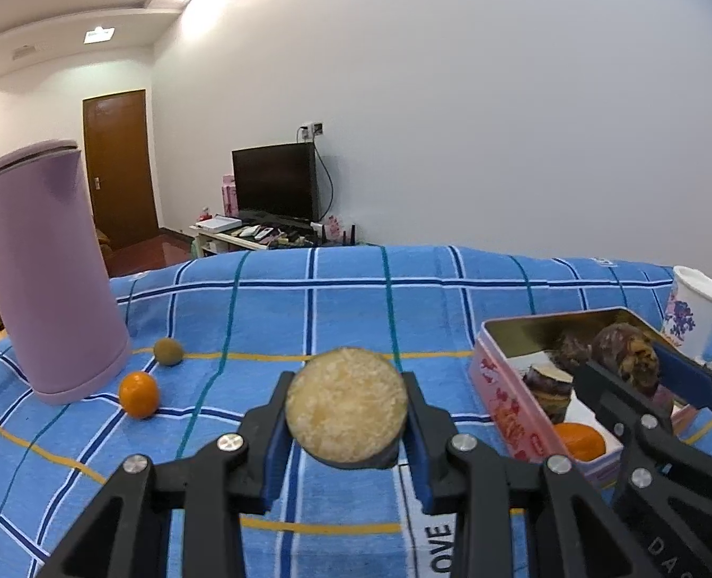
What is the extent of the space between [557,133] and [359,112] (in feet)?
3.127

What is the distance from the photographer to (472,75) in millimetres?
1064

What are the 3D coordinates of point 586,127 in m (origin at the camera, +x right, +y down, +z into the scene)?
(0.850, -0.600, 0.859)

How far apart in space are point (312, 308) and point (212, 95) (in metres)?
2.790

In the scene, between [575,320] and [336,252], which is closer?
[575,320]

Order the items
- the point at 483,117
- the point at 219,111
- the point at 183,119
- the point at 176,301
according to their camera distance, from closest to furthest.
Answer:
the point at 176,301
the point at 483,117
the point at 219,111
the point at 183,119

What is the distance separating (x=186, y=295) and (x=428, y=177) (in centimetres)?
127.9

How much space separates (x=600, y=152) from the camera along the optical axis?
858 millimetres

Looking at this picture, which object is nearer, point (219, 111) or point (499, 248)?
point (499, 248)

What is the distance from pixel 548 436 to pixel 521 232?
1.227 meters

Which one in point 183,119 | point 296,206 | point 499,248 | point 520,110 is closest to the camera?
point 520,110

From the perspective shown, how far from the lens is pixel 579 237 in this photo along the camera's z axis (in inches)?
40.44

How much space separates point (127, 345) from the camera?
0.275 m

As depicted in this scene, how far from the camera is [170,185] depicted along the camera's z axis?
3242 mm

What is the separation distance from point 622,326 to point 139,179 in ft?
15.150

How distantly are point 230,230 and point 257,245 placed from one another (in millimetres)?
441

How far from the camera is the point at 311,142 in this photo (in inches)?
61.64

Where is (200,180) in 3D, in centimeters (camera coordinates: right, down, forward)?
(-148.0, -105.2, 272.5)

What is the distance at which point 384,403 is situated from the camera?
87 millimetres

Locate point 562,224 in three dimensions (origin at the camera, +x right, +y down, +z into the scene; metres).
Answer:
(0.801, -0.257, 1.059)

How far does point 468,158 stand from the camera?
1224mm

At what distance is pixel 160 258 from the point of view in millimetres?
3025

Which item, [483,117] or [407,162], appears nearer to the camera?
[483,117]
